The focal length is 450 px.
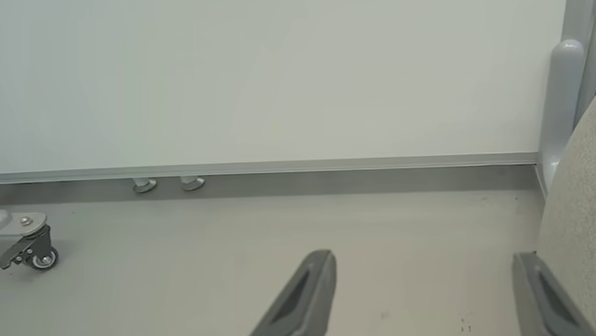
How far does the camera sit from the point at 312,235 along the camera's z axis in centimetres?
63.6

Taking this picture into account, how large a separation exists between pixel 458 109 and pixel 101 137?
0.510 m

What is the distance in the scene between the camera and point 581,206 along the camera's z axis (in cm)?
23.1

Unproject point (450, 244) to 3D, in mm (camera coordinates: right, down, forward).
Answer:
(199, 100, 556)

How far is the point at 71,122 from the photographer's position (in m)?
0.723

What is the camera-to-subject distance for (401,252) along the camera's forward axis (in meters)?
0.567

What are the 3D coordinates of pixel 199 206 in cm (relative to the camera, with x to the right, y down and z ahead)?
(-15.1, 6.4, 75.3)

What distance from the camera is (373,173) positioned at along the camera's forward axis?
0.720 m

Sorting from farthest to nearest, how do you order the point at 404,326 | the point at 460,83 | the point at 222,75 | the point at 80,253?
the point at 80,253
the point at 222,75
the point at 460,83
the point at 404,326

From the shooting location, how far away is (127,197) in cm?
82.1

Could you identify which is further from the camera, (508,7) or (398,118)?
(398,118)

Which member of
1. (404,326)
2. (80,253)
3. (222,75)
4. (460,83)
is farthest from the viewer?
(80,253)

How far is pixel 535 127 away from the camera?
544 mm

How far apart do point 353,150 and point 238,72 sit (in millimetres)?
177

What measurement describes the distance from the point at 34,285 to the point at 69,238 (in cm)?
9.3

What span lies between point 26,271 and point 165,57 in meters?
0.378

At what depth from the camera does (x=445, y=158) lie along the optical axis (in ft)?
1.978

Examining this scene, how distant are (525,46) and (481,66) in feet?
0.179

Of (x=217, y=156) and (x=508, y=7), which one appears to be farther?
(x=217, y=156)

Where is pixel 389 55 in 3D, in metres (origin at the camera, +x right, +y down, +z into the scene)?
(0.111, -0.136, 0.548)

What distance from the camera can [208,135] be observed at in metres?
0.681

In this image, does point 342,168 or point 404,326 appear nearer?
point 404,326

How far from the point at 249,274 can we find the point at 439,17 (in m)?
0.397
